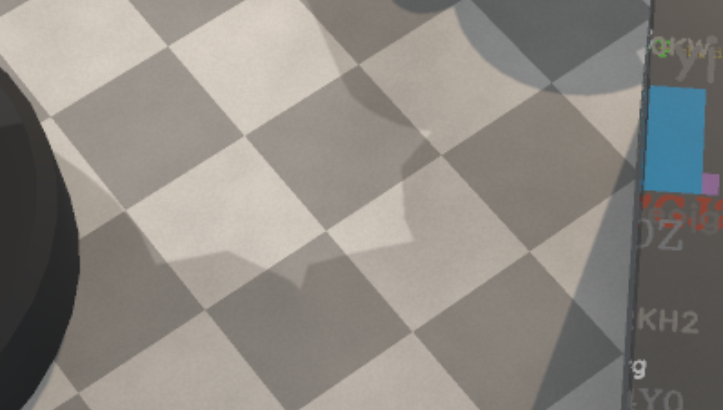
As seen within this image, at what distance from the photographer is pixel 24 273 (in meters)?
0.446

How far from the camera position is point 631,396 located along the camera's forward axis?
388 mm

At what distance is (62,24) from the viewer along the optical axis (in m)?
0.526

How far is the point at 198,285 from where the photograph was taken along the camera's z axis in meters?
0.481

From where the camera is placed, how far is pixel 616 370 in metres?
0.460

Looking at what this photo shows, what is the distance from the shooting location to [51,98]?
20.22 inches
